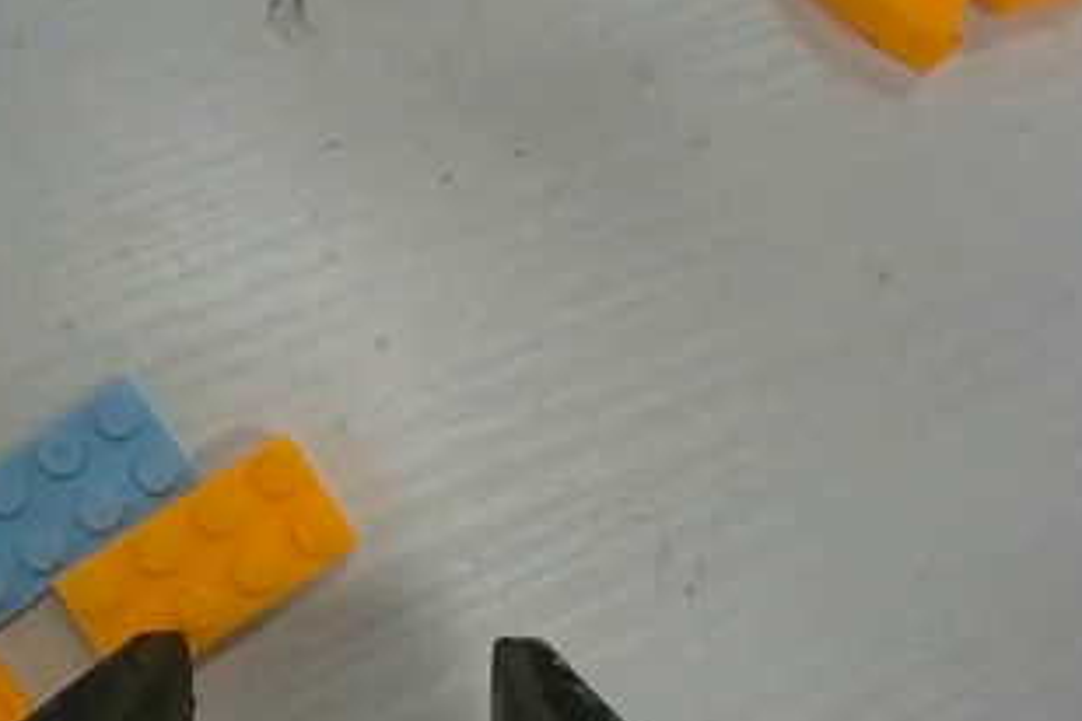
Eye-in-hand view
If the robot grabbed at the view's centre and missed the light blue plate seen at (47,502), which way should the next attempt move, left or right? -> left
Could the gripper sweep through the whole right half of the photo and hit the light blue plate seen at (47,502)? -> no
